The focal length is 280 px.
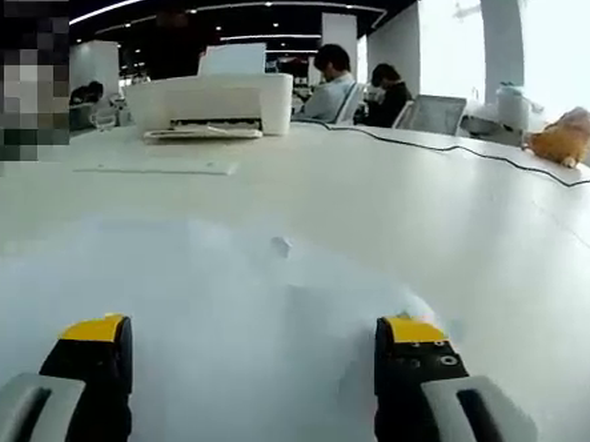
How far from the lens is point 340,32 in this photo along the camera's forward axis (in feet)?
14.62

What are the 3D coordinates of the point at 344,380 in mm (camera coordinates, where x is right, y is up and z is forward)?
(22, -66, 102)

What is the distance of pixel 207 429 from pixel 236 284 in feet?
0.29

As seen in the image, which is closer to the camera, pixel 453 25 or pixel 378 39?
pixel 453 25

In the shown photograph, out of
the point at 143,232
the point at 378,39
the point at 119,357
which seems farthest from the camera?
the point at 378,39

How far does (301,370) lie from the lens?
0.348 feet

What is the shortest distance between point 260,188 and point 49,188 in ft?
1.02

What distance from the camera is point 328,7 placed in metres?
4.21

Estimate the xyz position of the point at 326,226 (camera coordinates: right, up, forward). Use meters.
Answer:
(0.026, -0.005, 0.230)

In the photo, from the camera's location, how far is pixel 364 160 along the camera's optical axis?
444mm

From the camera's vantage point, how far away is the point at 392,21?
4.12m

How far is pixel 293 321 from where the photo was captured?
5.23 inches

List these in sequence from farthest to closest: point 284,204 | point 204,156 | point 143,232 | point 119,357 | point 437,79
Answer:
point 437,79, point 204,156, point 284,204, point 143,232, point 119,357

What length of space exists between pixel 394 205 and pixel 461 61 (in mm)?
3348

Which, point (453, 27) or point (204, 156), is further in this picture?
point (453, 27)

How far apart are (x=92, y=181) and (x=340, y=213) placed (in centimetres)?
33.3

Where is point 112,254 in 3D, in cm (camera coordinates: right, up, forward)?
(-12.9, -2.8, 17.0)

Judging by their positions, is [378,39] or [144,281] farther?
[378,39]

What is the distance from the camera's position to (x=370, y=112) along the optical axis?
7.539ft

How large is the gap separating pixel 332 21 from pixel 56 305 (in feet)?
18.93

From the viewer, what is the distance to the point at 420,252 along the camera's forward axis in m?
0.19

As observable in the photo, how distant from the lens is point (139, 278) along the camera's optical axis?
151 mm

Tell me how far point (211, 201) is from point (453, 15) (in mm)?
3753
